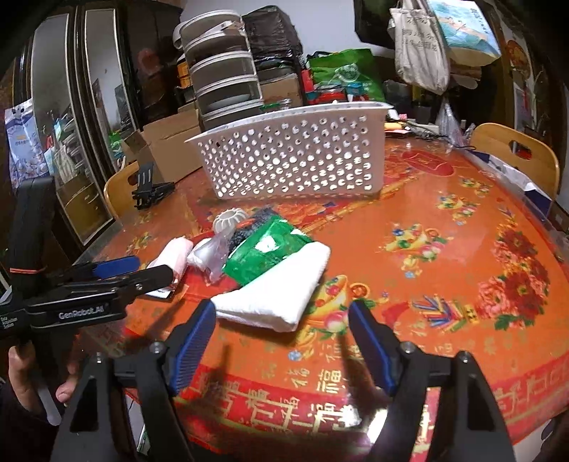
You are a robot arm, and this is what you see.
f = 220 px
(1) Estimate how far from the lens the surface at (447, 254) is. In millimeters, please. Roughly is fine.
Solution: It's about 171 millimetres away.
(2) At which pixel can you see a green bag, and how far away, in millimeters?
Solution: (265, 254), 181 millimetres
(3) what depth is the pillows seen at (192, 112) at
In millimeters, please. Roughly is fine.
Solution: The camera can't see the pillows from here.
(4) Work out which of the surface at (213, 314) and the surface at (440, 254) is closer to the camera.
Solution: That's the surface at (213, 314).
